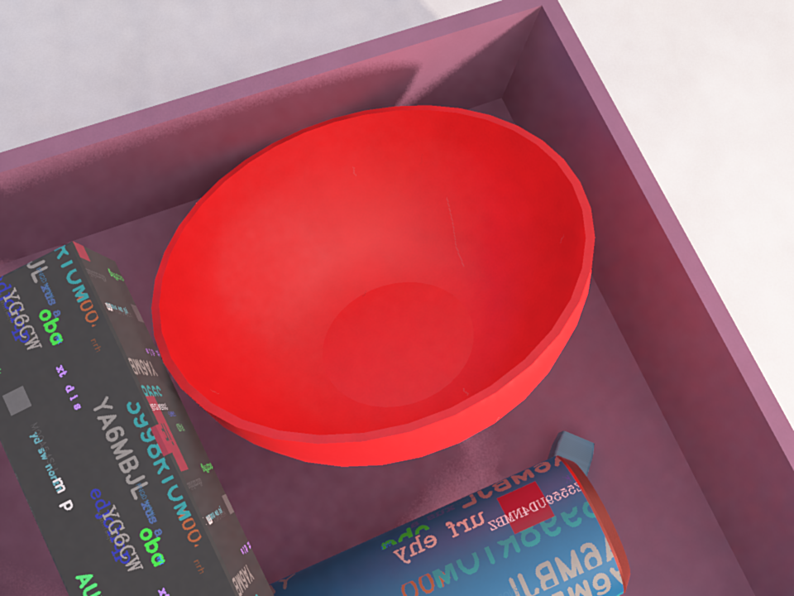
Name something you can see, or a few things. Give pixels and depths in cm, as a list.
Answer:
- bowl (376,284): 35.3 cm

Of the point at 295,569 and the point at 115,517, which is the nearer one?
the point at 115,517

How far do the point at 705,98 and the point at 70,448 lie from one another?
349 millimetres

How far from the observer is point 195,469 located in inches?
9.69

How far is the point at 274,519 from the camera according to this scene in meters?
0.32

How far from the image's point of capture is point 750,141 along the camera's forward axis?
1.336ft

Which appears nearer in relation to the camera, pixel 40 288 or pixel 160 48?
pixel 40 288

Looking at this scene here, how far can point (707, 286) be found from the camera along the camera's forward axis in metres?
0.30

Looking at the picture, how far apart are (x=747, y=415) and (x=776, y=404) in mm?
12

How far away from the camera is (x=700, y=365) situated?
31.2 cm

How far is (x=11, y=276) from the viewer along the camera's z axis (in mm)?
238

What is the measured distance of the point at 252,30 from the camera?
0.40 m

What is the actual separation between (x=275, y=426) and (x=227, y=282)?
7.3 cm

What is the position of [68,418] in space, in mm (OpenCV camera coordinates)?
(-97, 36, 233)

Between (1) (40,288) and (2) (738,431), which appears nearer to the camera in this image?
(1) (40,288)

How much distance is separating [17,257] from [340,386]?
154 mm

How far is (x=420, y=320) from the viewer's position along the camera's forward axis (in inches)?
13.18

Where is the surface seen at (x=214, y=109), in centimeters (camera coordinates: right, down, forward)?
(-7.0, -7.2, 29.9)
